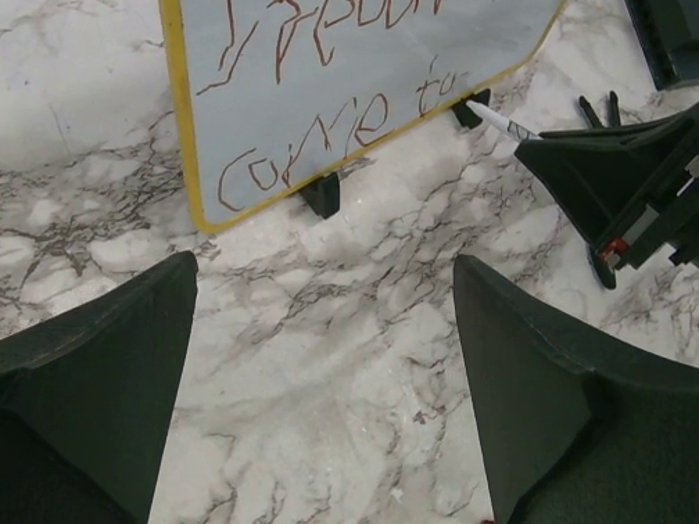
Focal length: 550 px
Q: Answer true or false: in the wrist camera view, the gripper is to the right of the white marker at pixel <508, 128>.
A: False
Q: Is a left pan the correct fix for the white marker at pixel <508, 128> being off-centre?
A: No
